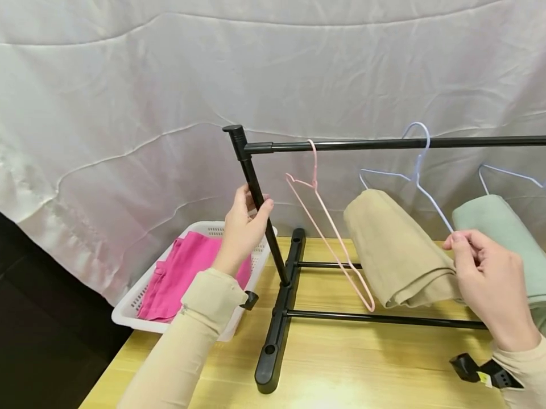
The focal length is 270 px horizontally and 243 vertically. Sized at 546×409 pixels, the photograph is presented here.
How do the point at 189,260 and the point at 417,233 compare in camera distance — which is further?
the point at 189,260

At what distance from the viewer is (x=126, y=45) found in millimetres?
546

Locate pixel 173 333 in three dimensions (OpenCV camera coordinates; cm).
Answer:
(-12.9, 18.6, 37.2)

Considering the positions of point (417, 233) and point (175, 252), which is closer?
point (417, 233)

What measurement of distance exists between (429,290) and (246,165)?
1.178 ft

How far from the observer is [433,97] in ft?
1.639

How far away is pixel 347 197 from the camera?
0.724m

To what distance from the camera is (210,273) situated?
0.402 metres

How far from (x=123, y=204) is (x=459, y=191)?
2.557 ft

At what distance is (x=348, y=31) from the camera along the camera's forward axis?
46.6 centimetres

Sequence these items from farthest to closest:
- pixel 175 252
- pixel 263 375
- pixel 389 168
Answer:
pixel 175 252, pixel 389 168, pixel 263 375

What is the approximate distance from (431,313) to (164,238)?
27.40 inches

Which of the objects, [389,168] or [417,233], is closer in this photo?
[417,233]

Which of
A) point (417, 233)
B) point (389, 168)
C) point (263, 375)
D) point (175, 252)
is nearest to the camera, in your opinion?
point (417, 233)

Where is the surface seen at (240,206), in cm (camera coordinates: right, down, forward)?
(-5.3, 0.4, 45.6)

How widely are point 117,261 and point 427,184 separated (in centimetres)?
72.9

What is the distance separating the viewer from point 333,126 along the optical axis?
58.6 centimetres

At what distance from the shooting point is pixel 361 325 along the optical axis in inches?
22.91

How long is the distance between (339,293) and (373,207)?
28.5 centimetres

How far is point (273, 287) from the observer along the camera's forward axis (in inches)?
27.98

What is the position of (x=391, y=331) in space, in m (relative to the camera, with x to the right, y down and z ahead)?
(0.252, 0.300, 0.553)

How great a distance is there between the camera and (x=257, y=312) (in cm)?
64.2

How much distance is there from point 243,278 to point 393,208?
0.436m
